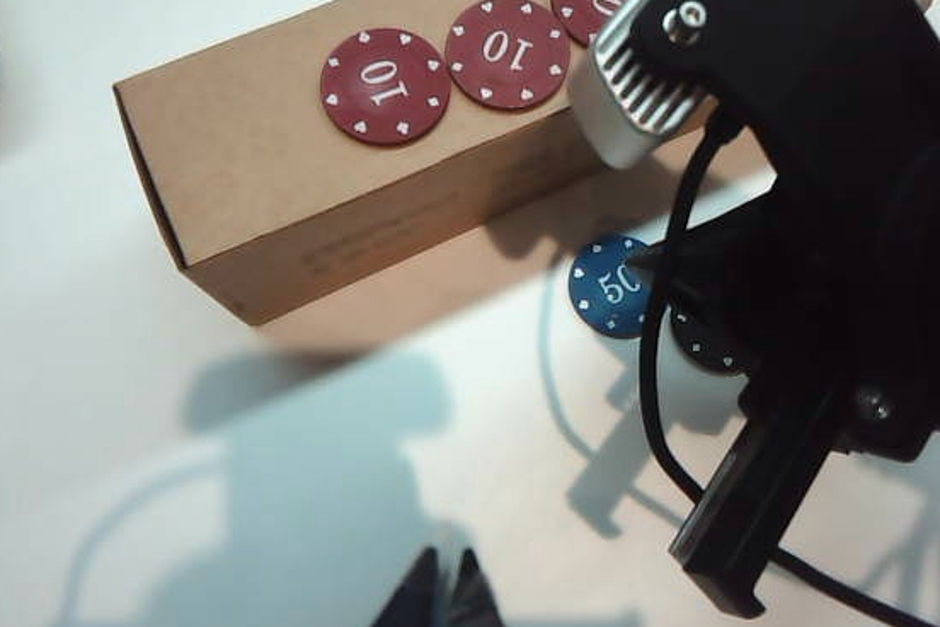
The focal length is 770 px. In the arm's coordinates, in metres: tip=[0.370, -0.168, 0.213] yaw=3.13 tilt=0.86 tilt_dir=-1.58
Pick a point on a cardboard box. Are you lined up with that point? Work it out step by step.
Cardboard box: at (276, 210)
Spot straight below the gripper: (484, 567)
Offset right in the image ≈ -0.062 m
Offset up in the image ≈ 0.095 m
Image right, in the arm's axes = (cos(yaw), sin(yaw)) = (cos(3.13), sin(3.13)) = (-1.000, 0.012)
Image up, in the arm's axes = (-sin(yaw), cos(yaw)) = (-0.012, -1.000)
Move = offset right · image right + offset up · image up = -0.062 · (-1.000, 0.012) + 0.095 · (-0.012, -1.000) = (0.061, -0.096) m
New position = tip + move = (0.370, -0.168) + (0.061, -0.096) = (0.431, -0.264) m
Length of the move = √(0.061² + (-0.096)²) = 0.114 m
Lined up (within 0.02 m)? 0.114 ≥ 0.02, so no
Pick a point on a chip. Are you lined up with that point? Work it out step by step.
Chip: at (387, 86)
Spot straight below the gripper: (484, 567)
Offset right in the image ≈ -0.033 m
Offset up in the image ≈ 0.136 m
Image right, in the arm's axes = (cos(yaw), sin(yaw)) = (cos(3.13), sin(3.13)) = (-1.000, 0.012)
Image up, in the arm's axes = (-sin(yaw), cos(yaw)) = (-0.012, -1.000)
Move = offset right · image right + offset up · image up = -0.033 · (-1.000, 0.012) + 0.136 · (-0.012, -1.000) = (0.031, -0.136) m
New position = tip + move = (0.370, -0.168) + (0.031, -0.136) = (0.401, -0.304) m
Length of the move = √(0.031² + (-0.136)²) = 0.139 m
Lined up (within 0.02 m)? 0.139 ≥ 0.02, so no
